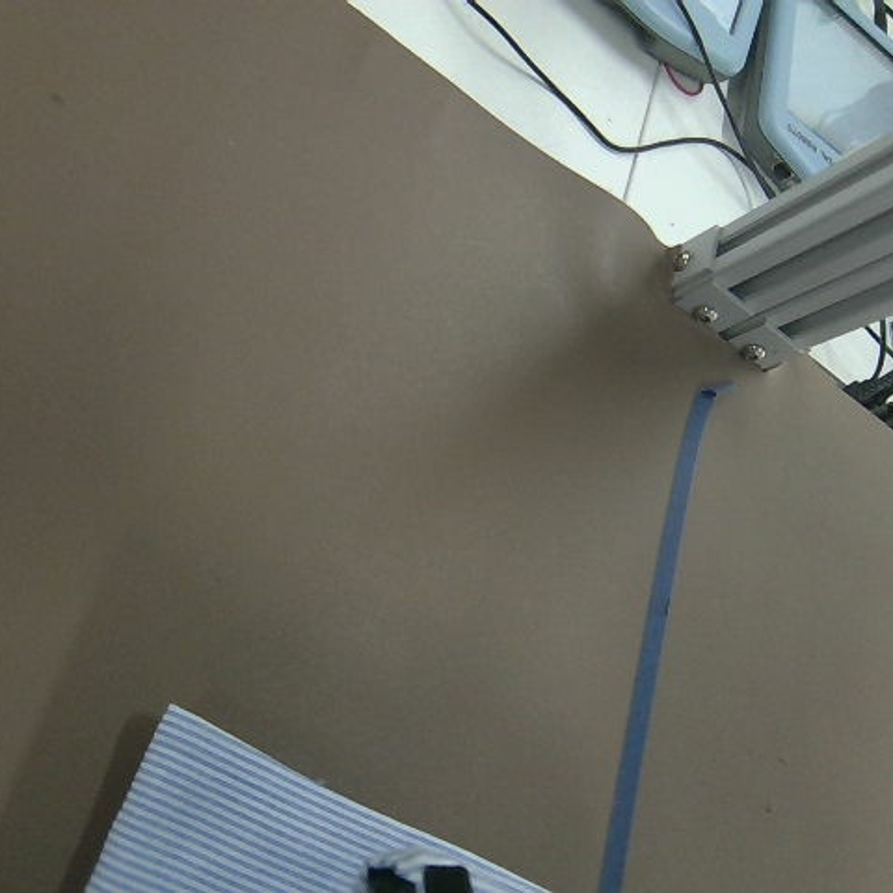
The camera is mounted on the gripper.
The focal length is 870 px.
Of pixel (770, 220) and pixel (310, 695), pixel (310, 695) is lower.
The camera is 24.5 centimetres above the table.
